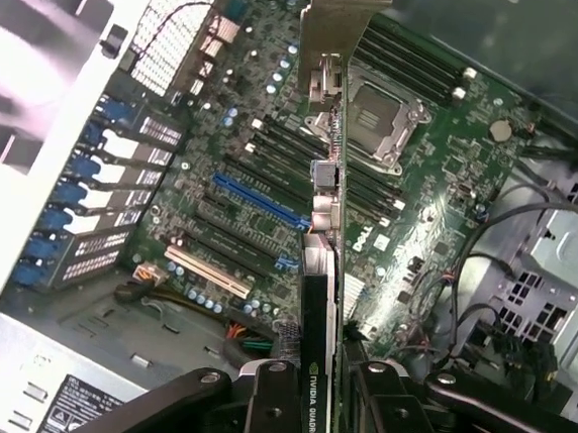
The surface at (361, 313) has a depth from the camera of 38.2 cm.
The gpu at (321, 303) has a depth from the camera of 13.0 cm.
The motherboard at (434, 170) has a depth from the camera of 37.2 cm.
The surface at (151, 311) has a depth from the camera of 34.1 cm.
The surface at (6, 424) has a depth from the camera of 24.5 cm.
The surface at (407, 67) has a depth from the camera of 36.4 cm.
